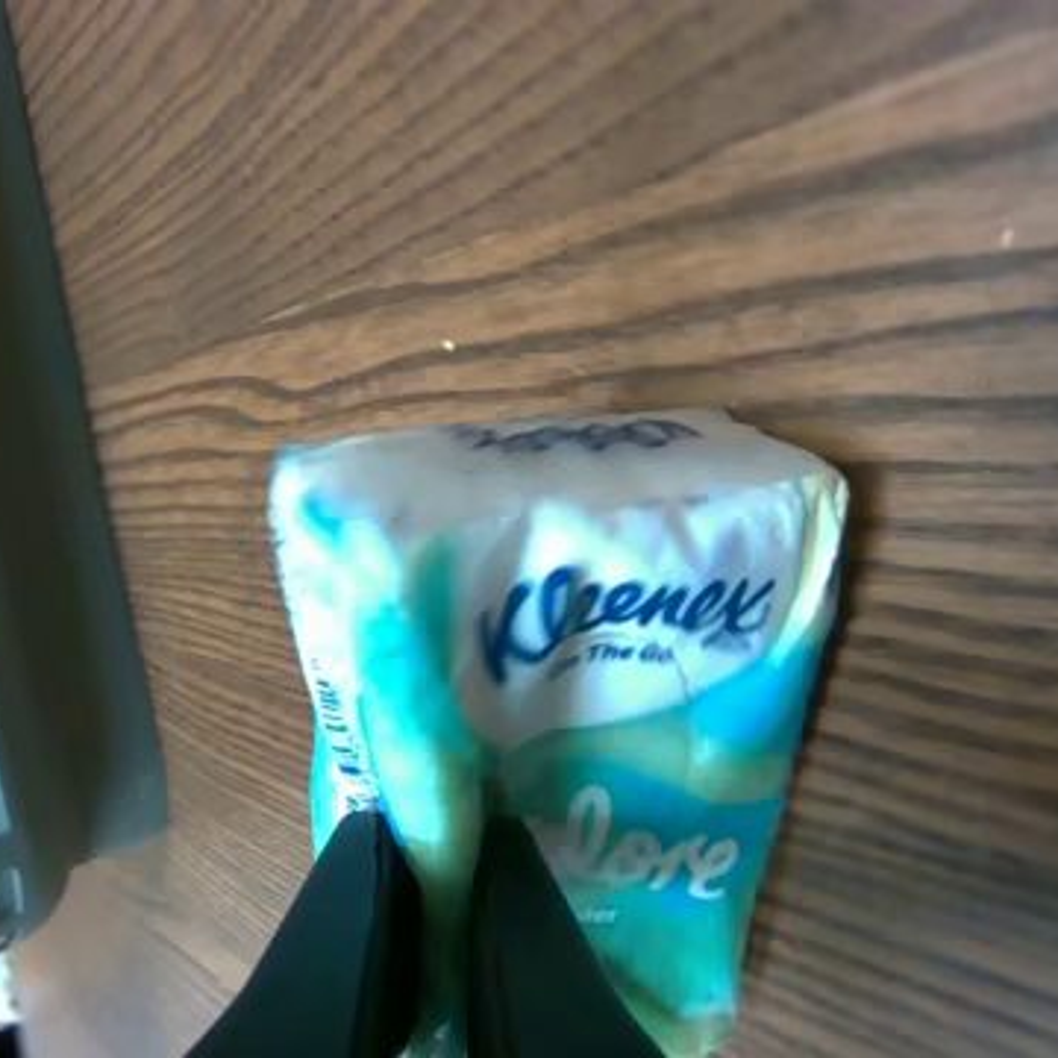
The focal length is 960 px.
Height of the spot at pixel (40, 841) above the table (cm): 4.0
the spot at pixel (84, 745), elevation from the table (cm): 2.2
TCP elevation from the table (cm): 4.2
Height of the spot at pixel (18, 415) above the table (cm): 2.1
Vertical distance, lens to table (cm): 9.0
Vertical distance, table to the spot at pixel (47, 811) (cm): 3.6
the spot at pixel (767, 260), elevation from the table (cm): 0.0
